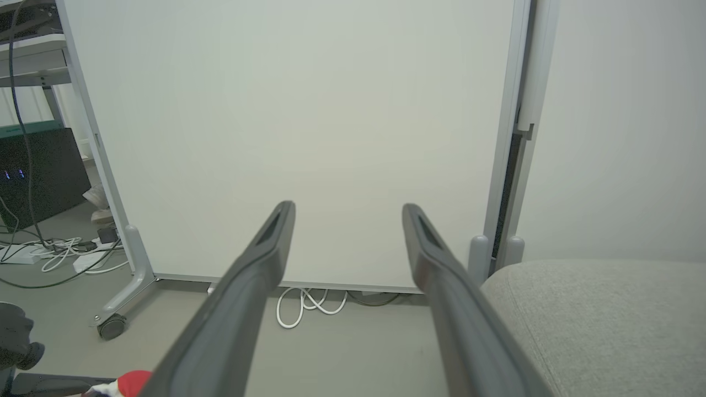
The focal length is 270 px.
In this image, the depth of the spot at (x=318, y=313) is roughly 30.0in.
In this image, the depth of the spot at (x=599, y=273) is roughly 13.0in.
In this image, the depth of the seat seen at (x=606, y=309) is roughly 10.6in.
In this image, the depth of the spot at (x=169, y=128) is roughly 25.4in.
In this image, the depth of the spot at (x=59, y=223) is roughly 55.4in.
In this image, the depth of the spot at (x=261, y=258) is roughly 3.2in.
